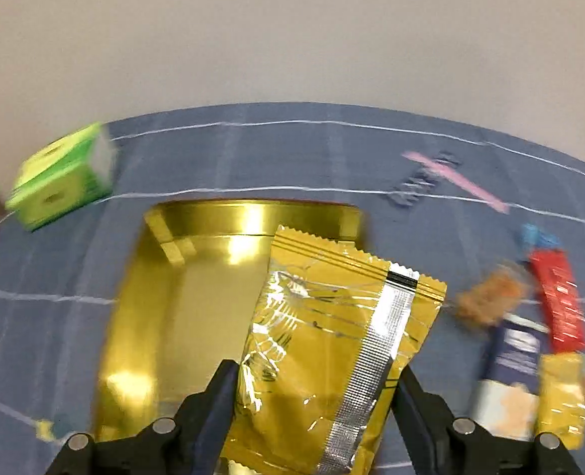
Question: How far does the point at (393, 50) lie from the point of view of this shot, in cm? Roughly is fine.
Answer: 34 cm

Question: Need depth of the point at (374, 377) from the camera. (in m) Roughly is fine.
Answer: 0.10 m

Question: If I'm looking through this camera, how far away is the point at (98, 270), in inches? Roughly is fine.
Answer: 10 in

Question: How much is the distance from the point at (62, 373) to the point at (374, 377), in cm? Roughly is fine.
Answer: 26 cm

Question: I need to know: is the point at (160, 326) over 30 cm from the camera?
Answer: Nope

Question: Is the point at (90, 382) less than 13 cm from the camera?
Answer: Nope

